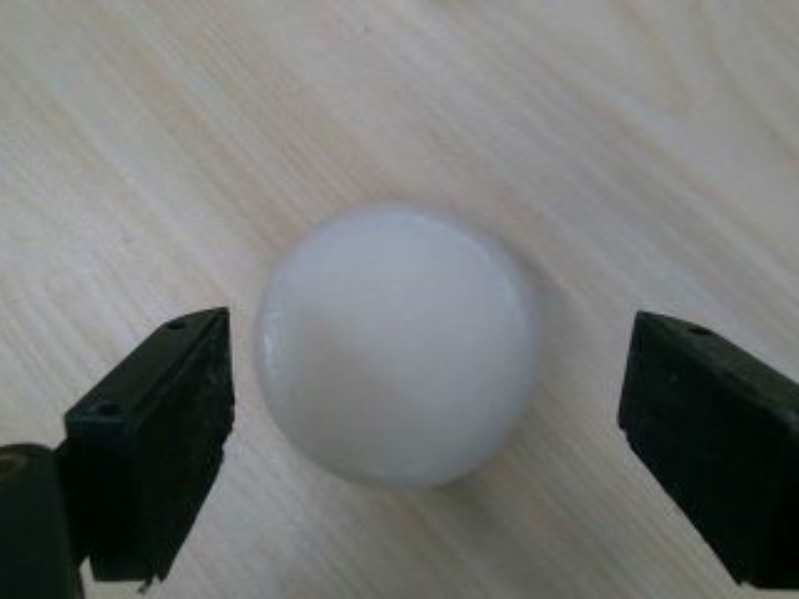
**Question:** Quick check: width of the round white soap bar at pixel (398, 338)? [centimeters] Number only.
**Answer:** 6.1

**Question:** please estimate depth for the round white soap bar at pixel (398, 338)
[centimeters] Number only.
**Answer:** 11.6

